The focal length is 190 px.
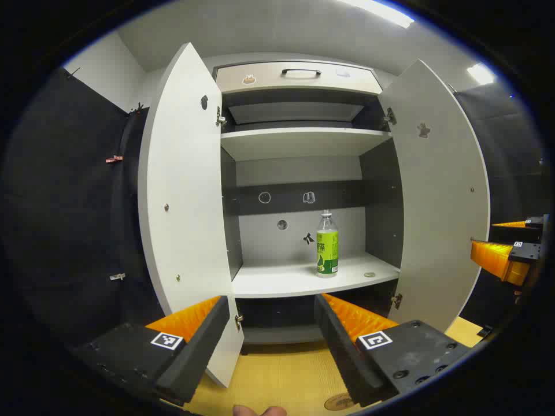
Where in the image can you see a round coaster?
(339, 401)

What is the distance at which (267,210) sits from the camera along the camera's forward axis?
68.2cm

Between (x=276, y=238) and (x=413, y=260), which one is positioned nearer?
(x=413, y=260)

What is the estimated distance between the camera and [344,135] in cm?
46.3

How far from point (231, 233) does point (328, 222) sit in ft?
0.940

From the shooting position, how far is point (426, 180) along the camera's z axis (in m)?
0.313

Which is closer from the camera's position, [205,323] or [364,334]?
[364,334]

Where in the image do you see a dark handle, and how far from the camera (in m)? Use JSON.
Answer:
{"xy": [301, 72], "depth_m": 0.415}

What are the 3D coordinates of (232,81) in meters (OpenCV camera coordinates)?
(-0.128, -0.427, 0.417)

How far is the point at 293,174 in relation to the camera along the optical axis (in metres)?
0.687

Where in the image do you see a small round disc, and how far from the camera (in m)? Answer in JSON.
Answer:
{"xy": [370, 275], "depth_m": 0.445}

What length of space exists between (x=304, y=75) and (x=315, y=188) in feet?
1.509

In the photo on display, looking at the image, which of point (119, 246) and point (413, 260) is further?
point (119, 246)

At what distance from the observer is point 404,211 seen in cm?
41.1

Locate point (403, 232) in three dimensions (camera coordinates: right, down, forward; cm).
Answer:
(35.7, 7.7, 43.4)

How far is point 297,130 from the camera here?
442 millimetres

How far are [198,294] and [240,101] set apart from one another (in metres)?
0.589

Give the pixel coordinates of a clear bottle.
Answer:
[327, 245]

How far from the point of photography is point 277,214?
684mm

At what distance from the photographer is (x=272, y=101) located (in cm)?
50.1

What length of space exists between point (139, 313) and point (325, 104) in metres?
1.494
